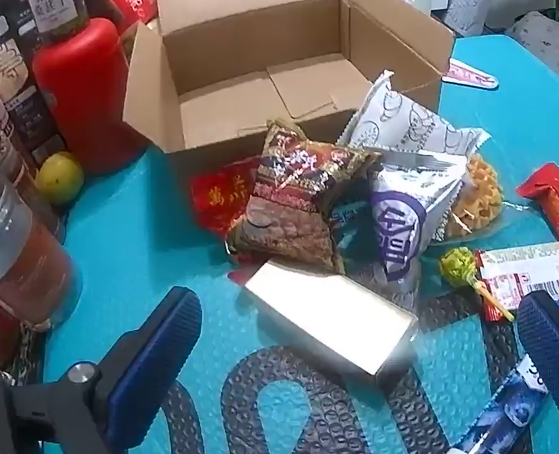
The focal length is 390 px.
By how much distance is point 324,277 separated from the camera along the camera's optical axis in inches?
9.25

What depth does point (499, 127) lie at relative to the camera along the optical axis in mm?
353

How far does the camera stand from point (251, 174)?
0.926 ft

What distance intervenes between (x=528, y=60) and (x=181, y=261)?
50.6 centimetres

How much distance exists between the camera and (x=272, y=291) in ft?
0.780

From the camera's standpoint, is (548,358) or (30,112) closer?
(548,358)

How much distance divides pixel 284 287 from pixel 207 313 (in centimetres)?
7.5

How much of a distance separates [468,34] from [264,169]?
1.983 feet

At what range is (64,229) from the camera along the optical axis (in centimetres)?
35.7

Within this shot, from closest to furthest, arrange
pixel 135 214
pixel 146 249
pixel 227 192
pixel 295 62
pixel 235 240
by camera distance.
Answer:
pixel 235 240, pixel 227 192, pixel 146 249, pixel 135 214, pixel 295 62

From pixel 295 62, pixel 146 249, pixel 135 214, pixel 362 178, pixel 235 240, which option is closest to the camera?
pixel 362 178

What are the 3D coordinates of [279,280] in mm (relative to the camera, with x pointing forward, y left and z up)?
(241, 1, -34)

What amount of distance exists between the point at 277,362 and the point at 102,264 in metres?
0.183

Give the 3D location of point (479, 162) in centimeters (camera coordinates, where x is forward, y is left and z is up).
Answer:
(28.9, -16.8, 5.3)

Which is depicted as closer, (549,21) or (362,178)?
(362,178)

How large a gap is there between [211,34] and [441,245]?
1.165 feet

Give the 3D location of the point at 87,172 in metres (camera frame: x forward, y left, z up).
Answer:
(0.402, 0.225, 0.054)

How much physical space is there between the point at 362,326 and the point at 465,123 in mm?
276

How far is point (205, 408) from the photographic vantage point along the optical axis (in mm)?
230

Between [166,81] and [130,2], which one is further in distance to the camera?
[130,2]

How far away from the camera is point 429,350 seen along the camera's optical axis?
228 mm

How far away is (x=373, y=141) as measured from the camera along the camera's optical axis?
0.241 metres

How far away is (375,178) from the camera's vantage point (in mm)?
232
